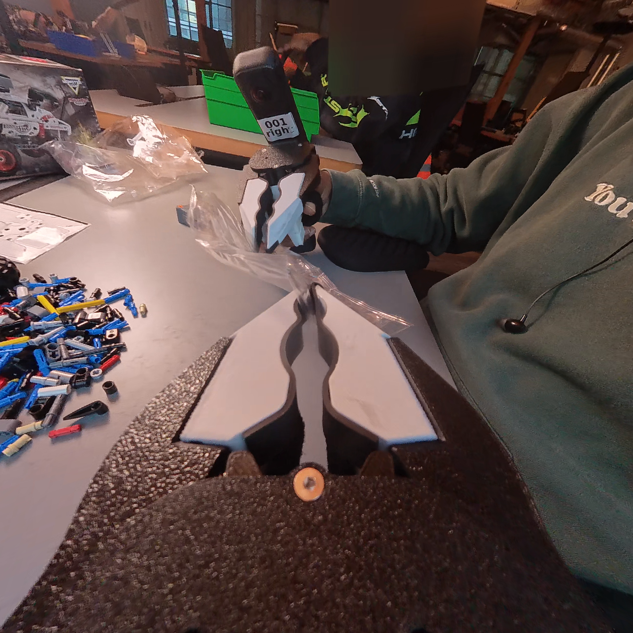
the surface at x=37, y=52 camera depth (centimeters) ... 177.9
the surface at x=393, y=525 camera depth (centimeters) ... 4.7
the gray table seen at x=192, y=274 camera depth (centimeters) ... 32.1
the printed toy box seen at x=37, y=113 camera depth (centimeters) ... 40.9
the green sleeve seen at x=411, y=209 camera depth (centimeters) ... 42.0
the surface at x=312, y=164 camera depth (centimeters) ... 28.4
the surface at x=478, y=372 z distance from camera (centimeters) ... 24.2
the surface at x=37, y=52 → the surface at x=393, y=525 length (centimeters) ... 313.1
